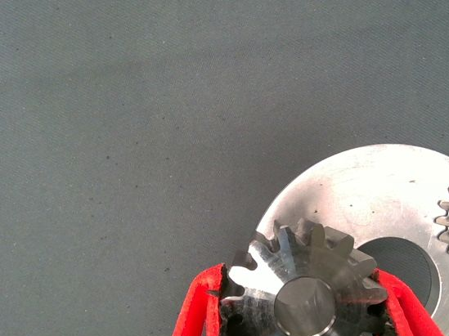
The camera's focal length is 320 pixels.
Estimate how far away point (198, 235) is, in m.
0.15
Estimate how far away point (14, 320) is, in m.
0.15
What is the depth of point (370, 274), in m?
0.08
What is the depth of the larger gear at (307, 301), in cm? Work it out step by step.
Physical size ≈ 3.6 cm
Endpoints: (238, 326), (371, 279)
Size in pixels = √((371 - 238)² + (326 - 279)²) = 141 px
Depth = focal length · physical size / size in pixels = 320 · 3.6 / 141 = 8.2 cm
